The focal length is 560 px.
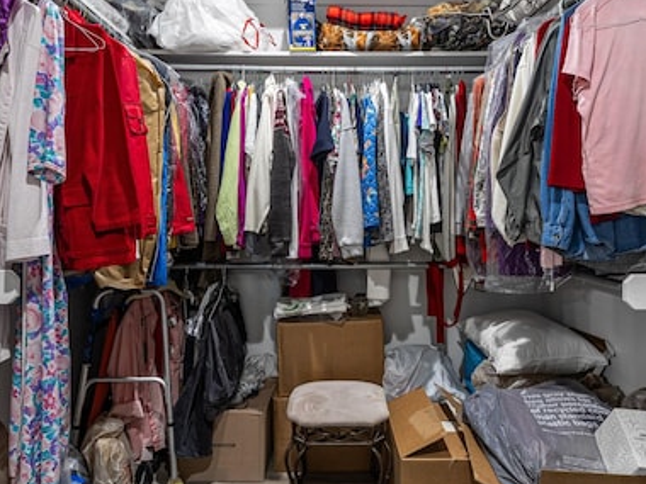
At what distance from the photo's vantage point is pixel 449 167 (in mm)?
2614

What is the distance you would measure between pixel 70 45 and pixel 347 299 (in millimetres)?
1786

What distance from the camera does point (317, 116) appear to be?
260cm

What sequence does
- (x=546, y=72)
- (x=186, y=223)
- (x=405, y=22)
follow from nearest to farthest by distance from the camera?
1. (x=546, y=72)
2. (x=186, y=223)
3. (x=405, y=22)

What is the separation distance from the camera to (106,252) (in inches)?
67.5

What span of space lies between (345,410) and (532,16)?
1.82 m

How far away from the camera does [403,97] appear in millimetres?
3051

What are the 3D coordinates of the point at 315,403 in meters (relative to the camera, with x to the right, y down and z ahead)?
(-0.03, 0.67, 2.38)

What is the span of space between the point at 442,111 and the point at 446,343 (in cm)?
131

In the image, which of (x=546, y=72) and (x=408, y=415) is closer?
(x=546, y=72)

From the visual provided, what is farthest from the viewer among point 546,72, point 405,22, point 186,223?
point 405,22

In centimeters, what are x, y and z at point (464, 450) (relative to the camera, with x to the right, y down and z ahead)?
(52, 76, 209)

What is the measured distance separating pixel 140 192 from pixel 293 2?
145 cm

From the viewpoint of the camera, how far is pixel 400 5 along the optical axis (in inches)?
119

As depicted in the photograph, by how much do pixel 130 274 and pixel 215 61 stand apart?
1348 mm

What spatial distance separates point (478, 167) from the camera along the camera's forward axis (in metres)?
2.13

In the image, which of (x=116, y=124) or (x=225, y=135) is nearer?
(x=116, y=124)

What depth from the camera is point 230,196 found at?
258 centimetres

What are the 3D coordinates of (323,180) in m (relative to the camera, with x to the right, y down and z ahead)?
(0.01, -0.29, 2.61)

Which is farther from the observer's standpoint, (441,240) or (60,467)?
(441,240)

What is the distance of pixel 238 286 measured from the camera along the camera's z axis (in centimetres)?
316

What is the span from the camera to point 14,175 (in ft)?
5.04

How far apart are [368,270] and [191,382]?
1.01 metres
